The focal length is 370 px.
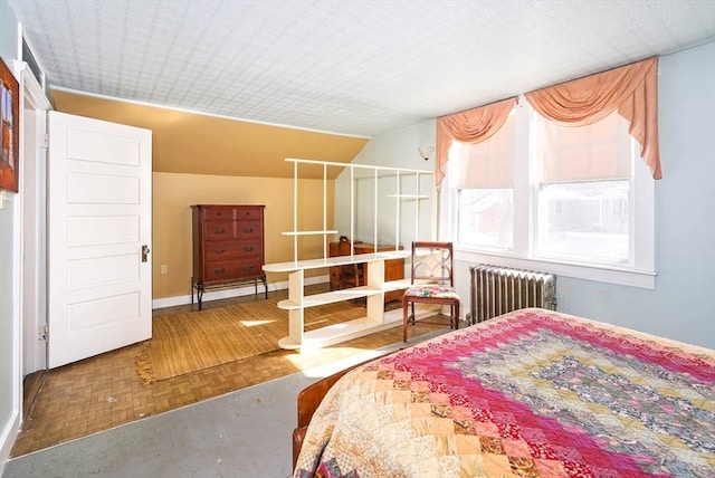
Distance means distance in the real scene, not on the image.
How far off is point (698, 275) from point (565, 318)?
4.34 feet

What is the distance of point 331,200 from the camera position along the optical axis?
6.55m

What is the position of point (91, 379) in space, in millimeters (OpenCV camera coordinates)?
(-2032, 1069, 2787)

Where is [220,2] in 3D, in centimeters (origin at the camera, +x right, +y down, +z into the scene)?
(-74, -127, 196)

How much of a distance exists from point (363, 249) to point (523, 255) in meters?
2.09

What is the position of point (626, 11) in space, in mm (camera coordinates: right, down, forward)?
(1502, -1271, 2043)

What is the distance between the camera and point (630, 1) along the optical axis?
1945 millimetres

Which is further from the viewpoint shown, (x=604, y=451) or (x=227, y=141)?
(x=227, y=141)

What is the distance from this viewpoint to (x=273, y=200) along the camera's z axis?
5840mm

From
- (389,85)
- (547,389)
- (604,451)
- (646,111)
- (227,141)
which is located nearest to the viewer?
(604,451)

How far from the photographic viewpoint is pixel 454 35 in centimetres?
231

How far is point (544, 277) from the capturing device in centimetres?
325

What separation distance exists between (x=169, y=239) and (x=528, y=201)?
174 inches

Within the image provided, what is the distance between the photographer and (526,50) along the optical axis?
2545 millimetres

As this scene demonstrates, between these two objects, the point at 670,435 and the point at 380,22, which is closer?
the point at 670,435

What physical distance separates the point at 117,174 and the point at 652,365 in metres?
3.97

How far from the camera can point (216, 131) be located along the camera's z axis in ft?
14.5

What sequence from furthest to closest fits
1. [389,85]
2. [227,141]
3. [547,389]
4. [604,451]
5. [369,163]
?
1. [369,163]
2. [227,141]
3. [389,85]
4. [547,389]
5. [604,451]

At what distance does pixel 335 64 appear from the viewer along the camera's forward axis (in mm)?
2781

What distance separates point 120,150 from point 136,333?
1.72 meters

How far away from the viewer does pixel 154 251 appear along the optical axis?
15.8 ft

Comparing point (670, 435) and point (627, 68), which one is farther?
point (627, 68)

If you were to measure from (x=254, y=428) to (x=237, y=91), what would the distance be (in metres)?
2.84
